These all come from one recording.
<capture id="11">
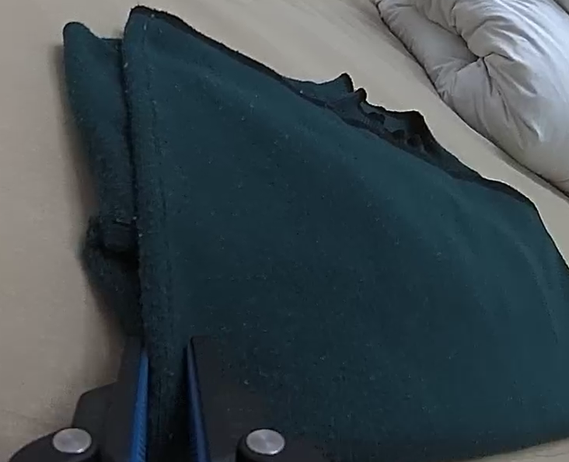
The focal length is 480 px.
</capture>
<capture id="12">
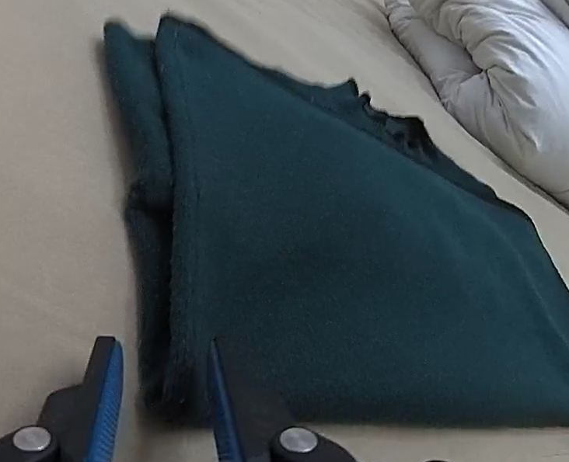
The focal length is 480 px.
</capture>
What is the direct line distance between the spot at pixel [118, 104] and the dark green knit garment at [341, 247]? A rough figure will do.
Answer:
My estimate is 126 mm.
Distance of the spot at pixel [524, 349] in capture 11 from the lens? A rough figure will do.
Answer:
It's about 262 mm away.
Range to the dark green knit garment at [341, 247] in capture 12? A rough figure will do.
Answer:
About 222 mm from the camera.
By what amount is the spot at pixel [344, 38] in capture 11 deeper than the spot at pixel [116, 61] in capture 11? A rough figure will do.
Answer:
Approximately 363 mm.
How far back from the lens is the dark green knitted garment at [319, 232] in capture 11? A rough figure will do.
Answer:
About 201 mm from the camera.
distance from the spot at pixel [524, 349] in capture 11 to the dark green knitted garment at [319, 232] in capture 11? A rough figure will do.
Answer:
That's roughly 166 mm.
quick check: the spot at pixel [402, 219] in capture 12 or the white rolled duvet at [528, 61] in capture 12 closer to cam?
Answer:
The nearer one is the spot at pixel [402, 219] in capture 12.
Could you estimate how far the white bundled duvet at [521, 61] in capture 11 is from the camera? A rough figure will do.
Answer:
Depth: 576 mm.
